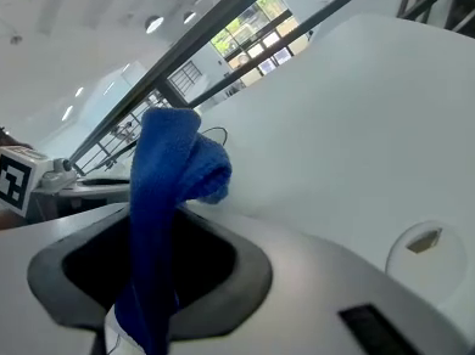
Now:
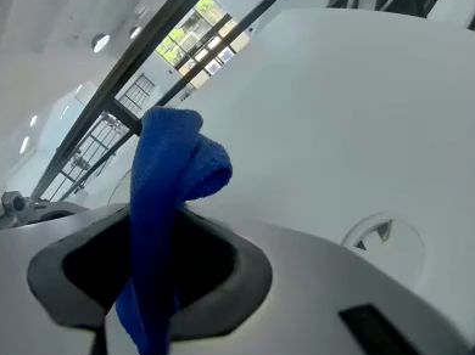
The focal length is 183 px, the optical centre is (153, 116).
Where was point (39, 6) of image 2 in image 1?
out of view
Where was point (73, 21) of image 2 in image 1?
[129, 0]
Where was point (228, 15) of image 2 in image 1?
[288, 11]
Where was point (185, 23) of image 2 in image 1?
[242, 15]
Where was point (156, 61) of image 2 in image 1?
[207, 50]
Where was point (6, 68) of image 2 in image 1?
[60, 39]
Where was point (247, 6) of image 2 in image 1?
[310, 7]
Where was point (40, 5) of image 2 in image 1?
out of view
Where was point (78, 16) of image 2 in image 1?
out of view
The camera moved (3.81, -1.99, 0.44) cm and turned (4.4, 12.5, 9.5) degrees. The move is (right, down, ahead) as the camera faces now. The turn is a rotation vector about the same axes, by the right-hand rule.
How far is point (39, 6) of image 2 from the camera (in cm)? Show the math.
Match in image 1: out of view, so can't triangulate
Estimated depth ~ 343.9 cm
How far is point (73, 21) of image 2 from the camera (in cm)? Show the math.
Match in image 1: (129, 0)
Lens distortion: too large to triangulate
Estimated depth ~ 475.0 cm
